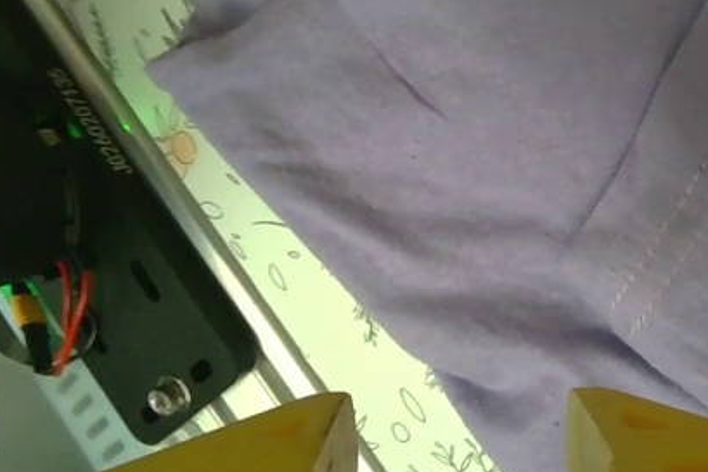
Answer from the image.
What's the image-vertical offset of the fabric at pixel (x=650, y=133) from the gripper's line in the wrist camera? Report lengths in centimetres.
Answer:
Up by 1.5 centimeters.
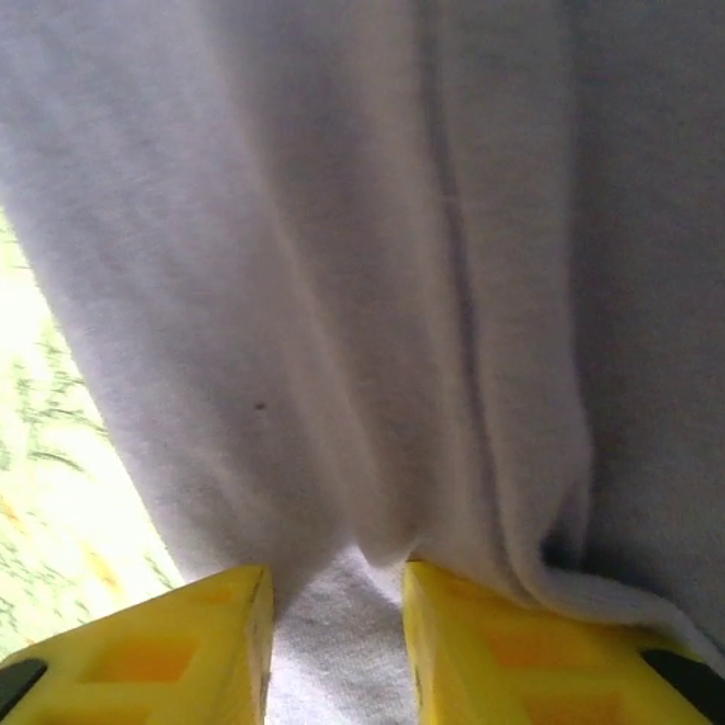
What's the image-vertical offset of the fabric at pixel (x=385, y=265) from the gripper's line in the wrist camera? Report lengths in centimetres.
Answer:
Up by 5.2 centimeters.
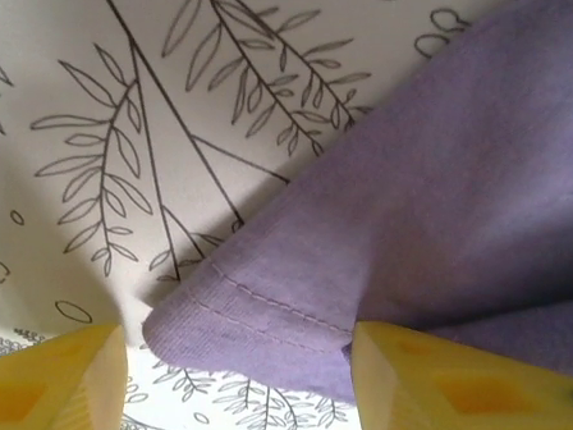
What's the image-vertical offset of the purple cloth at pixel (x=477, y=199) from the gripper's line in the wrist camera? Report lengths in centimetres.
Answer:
Up by 3.4 centimeters.
